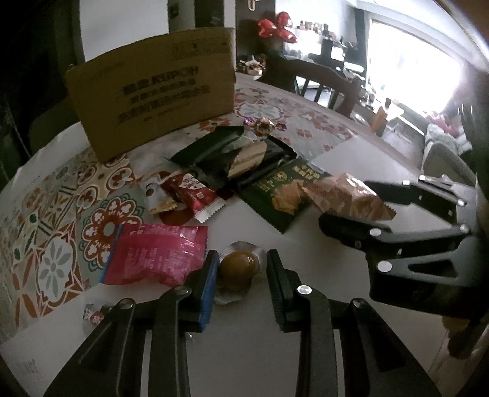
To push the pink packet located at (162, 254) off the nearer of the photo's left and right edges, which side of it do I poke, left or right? Right.
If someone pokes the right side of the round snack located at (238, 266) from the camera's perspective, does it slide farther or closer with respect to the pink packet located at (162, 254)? Closer.
